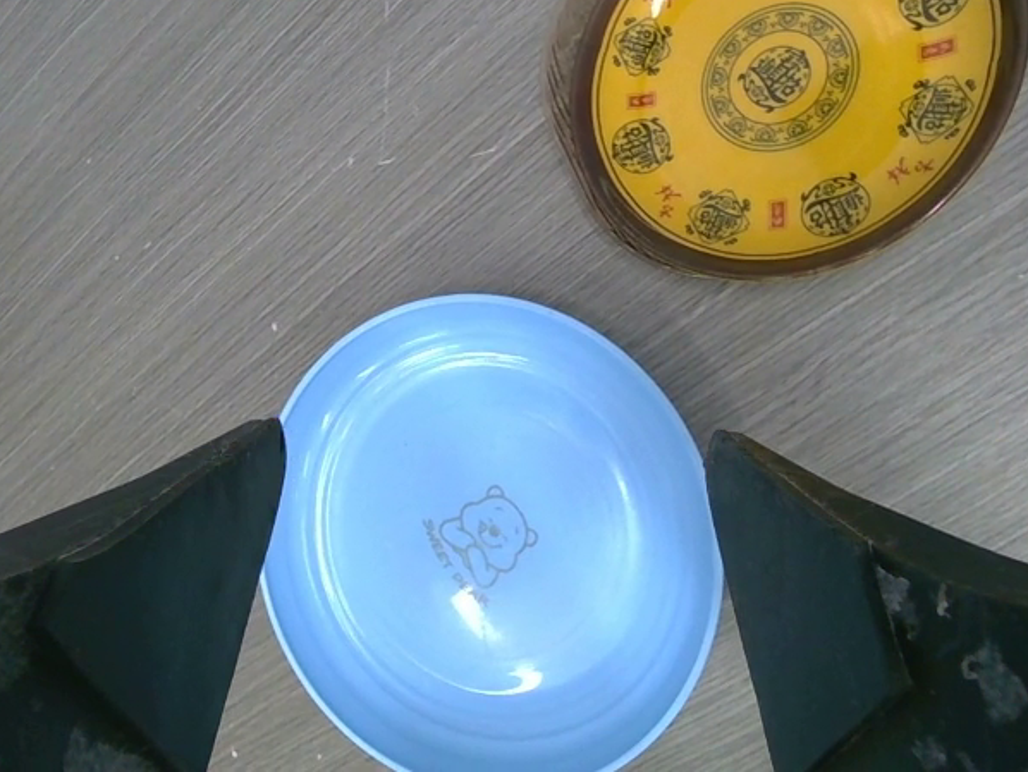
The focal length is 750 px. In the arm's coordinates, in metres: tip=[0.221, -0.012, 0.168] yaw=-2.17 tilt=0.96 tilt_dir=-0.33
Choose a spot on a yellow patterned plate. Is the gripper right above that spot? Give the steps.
Yellow patterned plate: pixel (791, 83)
Going straight down, the gripper lands at: (632, 417)
Error right in the image ≈ 0.059 m
Error up in the image ≈ 0.123 m
Image right, in the arm's axes = (cos(yaw), sin(yaw)) = (cos(-2.17), sin(-2.17)) = (-0.564, -0.826)
Image up, in the arm's axes = (-sin(yaw), cos(yaw)) = (0.826, -0.564)
Move = error right · image right + error up · image up = 0.059 · (-0.564, -0.826) + 0.123 · (0.826, -0.564) = (0.068, -0.118) m
Target = tip + move = (0.221, -0.012) + (0.068, -0.118) = (0.289, -0.130) m
Distance to move = √(0.068² + (-0.118)²) = 0.136 m
Lined up (within 0.02 m)? 0.136 ≥ 0.02, so no
